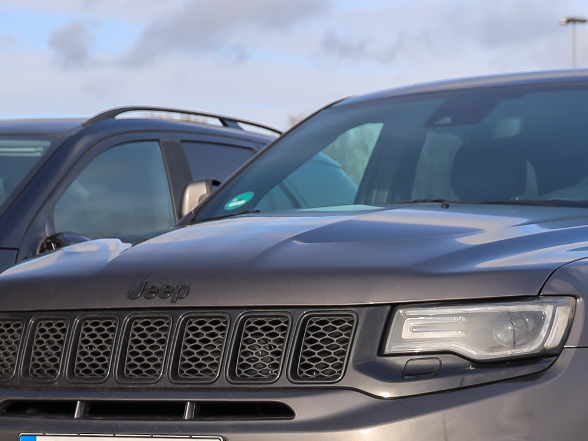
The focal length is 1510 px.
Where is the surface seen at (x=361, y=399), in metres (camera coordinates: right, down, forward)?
(0.14, 0.38, 3.19)

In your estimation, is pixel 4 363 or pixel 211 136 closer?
pixel 4 363

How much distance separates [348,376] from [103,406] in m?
0.61

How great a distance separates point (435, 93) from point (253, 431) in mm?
2217

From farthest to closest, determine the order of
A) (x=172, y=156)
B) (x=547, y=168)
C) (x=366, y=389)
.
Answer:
(x=172, y=156) → (x=547, y=168) → (x=366, y=389)

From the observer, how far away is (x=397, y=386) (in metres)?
3.19

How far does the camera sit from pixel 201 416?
335cm

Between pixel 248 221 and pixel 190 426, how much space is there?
1014mm

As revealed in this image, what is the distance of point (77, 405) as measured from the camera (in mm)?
3524

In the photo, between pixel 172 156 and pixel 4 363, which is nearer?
pixel 4 363

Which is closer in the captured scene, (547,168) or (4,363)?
(4,363)

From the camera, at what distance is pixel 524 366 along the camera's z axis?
322 cm

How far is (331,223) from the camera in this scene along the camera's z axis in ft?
12.9

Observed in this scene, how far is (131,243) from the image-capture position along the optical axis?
4126 millimetres

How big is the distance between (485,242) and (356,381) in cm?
55

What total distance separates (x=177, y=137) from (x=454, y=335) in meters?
3.66

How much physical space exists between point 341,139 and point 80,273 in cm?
165

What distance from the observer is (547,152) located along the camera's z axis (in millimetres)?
4540

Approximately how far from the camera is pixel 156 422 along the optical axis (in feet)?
11.1

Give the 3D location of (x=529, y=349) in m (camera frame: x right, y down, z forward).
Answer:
(0.51, 0.28, 3.23)

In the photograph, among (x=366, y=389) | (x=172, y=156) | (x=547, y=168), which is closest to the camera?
(x=366, y=389)

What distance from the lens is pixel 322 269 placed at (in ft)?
11.2

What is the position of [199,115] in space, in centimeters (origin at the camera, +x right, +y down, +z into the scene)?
(-43, -48, 709)
